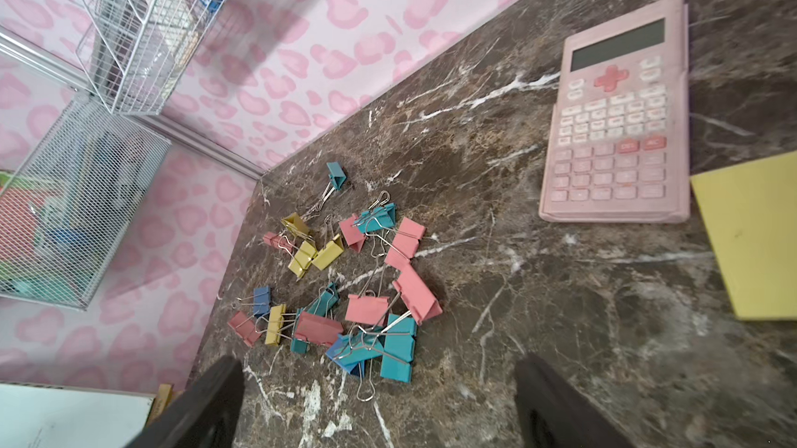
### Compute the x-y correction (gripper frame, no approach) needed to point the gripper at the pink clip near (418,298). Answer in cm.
Right 4 cm and down 12 cm.

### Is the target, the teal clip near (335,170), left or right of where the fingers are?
Left.

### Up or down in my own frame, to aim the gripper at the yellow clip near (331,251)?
Down.

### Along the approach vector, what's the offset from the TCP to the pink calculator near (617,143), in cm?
15 cm.

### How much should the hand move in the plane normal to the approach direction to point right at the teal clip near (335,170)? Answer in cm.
Left 7 cm and down 11 cm.

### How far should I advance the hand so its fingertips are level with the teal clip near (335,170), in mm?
414 mm.

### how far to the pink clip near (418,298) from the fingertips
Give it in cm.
20 cm.

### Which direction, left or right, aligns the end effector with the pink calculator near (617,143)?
Right.

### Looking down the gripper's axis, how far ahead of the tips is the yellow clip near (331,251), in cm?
30 cm.

